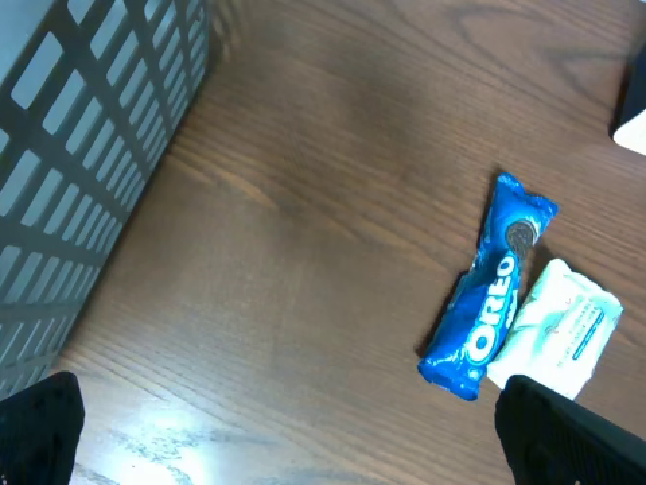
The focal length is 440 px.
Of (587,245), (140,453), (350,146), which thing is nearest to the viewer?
(140,453)

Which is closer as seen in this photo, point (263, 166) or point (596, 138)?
point (263, 166)

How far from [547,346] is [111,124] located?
362 millimetres

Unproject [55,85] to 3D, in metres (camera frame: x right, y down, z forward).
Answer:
(-0.103, -0.061, 0.160)

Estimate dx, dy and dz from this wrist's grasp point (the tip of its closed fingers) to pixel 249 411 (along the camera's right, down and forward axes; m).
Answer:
(-0.051, 0.103, 0.255)

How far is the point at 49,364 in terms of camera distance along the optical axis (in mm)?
316

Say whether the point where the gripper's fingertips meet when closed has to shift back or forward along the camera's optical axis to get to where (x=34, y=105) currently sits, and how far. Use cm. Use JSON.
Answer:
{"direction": "forward", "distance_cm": 5.7}

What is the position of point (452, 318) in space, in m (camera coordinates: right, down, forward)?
(0.106, 0.063, 0.369)

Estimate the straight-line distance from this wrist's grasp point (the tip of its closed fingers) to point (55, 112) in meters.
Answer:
0.16

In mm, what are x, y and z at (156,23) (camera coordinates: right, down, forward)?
(-90, -118, 228)

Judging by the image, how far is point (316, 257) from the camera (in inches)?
14.91

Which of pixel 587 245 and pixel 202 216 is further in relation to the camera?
pixel 587 245

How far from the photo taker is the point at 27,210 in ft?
0.60

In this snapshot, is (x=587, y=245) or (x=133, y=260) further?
(x=587, y=245)

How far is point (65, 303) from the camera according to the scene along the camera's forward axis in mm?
291

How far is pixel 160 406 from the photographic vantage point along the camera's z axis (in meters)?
0.34

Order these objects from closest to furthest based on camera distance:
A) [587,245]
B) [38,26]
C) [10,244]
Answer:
1. [38,26]
2. [10,244]
3. [587,245]

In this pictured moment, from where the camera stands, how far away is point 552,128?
0.44 m

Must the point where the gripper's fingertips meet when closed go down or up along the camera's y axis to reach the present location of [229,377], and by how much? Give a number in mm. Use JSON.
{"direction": "down", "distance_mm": 76}

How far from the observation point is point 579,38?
46.4cm

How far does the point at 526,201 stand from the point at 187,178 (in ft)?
0.96

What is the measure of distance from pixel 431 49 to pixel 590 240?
0.24 m

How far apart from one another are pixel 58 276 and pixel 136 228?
0.344ft

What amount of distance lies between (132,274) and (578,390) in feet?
1.24

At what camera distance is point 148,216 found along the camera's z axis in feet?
1.17

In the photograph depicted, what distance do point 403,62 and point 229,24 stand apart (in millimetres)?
167

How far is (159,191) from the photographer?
0.36 metres
